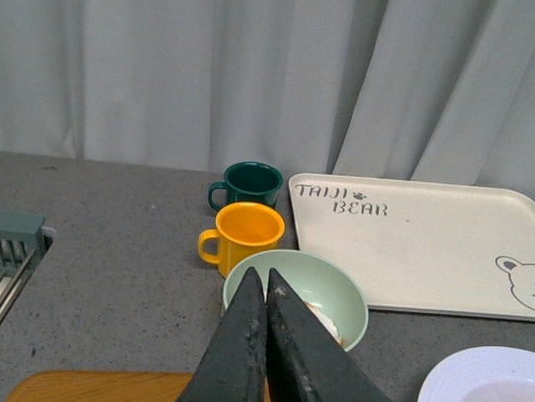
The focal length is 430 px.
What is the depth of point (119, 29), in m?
0.58
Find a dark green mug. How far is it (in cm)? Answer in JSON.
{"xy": [251, 181], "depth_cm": 57.8}
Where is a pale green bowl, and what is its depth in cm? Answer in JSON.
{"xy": [322, 284], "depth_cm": 43.7}
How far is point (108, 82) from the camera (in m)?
0.63
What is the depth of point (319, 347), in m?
0.07
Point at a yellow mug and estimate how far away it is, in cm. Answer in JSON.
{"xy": [249, 229], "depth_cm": 49.8}
